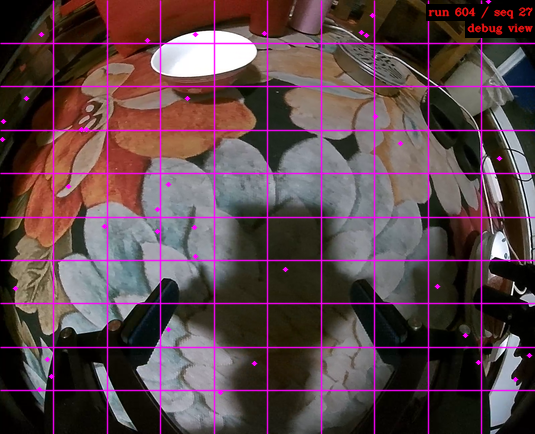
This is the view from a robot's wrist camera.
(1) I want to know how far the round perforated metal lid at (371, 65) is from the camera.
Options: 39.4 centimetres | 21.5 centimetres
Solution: 21.5 centimetres
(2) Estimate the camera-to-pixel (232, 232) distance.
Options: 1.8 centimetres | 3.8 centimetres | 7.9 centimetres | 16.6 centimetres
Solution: 16.6 centimetres
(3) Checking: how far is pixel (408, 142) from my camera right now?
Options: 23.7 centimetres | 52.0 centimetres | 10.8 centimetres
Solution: 23.7 centimetres
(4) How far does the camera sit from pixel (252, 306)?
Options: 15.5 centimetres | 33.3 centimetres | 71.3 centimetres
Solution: 15.5 centimetres
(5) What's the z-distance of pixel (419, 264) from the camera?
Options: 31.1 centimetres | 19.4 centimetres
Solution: 19.4 centimetres
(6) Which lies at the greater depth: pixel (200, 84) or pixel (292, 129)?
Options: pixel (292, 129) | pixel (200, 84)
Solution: pixel (292, 129)
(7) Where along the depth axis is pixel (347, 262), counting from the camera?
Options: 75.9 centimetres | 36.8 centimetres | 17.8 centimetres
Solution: 17.8 centimetres
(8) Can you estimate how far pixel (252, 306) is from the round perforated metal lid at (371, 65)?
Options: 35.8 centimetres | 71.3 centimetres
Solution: 35.8 centimetres
